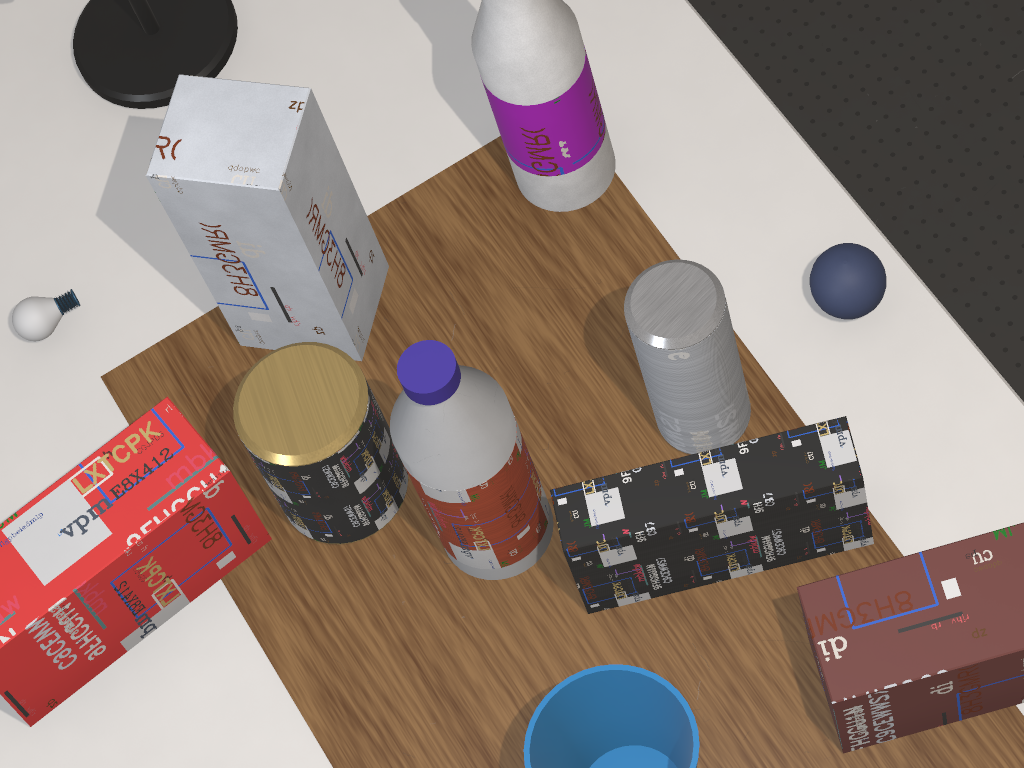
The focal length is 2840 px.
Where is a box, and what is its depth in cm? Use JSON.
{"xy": [269, 213], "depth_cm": 150.1}
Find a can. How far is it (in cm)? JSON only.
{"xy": [688, 355], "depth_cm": 146.9}
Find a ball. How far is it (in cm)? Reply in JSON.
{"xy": [848, 281], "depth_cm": 156.5}
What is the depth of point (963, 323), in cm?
231.4
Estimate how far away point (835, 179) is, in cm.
164.4
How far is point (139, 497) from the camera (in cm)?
152.3
